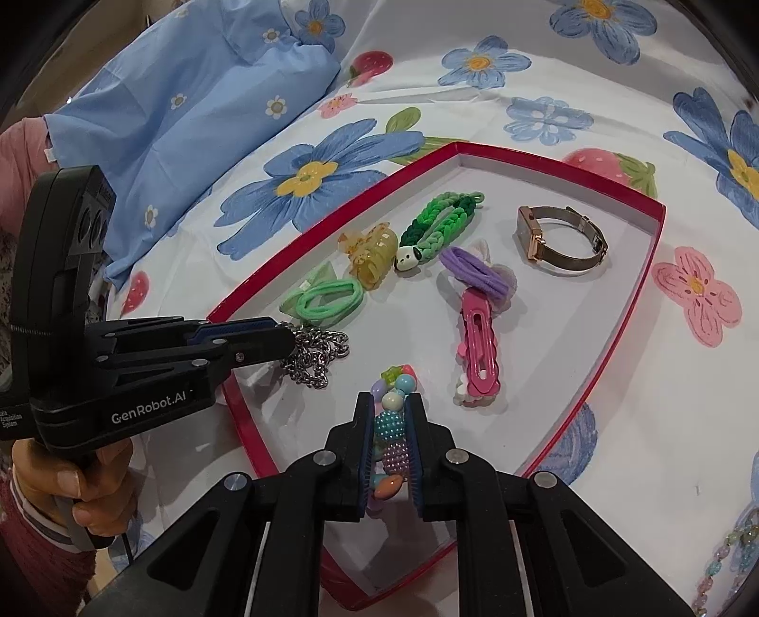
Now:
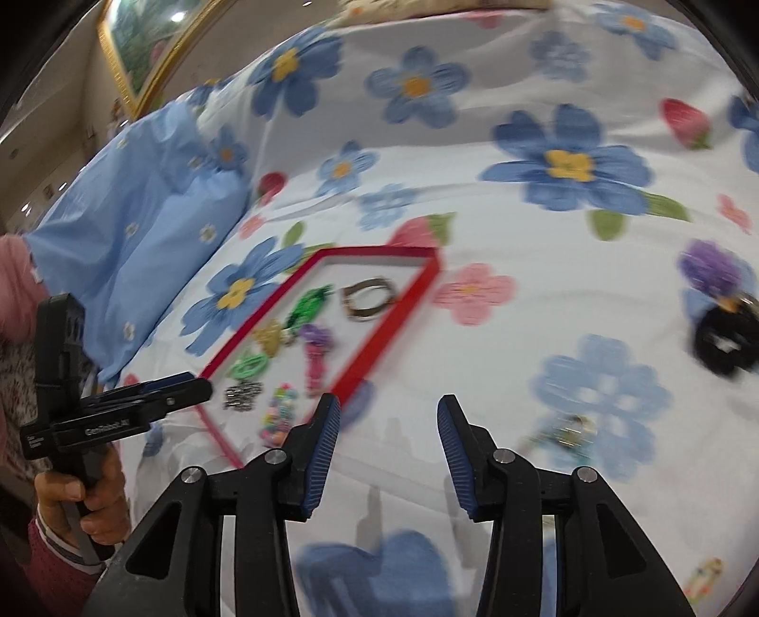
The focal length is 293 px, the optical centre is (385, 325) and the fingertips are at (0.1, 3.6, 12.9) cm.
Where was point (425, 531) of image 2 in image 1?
out of view
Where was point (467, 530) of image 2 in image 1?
out of view
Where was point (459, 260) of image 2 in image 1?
[673, 234]
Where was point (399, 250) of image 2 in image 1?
[592, 180]
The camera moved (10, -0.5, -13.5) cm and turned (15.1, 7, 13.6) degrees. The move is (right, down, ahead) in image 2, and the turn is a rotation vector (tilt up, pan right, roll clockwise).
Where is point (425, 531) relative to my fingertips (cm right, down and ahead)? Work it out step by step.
Same point in image 1: out of view, so can't triangulate
Depth: about 13.9 cm
Right of the camera: about 2.3 cm
Down from the camera: about 12.0 cm
From the fingertips = (right, down, depth) - fingertips = (2.3, 12.0, 13.9) - (0.1, 3.6, 12.9) = (2.2, 8.4, 1.0) cm
Would closing now pinch that exact spot? no
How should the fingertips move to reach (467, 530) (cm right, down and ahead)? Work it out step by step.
Same point in image 1: out of view, so can't triangulate
Depth: about 13.3 cm
Right of the camera: about 4.7 cm
Down from the camera: about 11.7 cm
From the fingertips = (right, down, depth) - fingertips = (4.7, 11.7, 13.3) - (0.1, 3.6, 12.9) = (4.6, 8.1, 0.4) cm
Would closing now pinch that exact spot? no
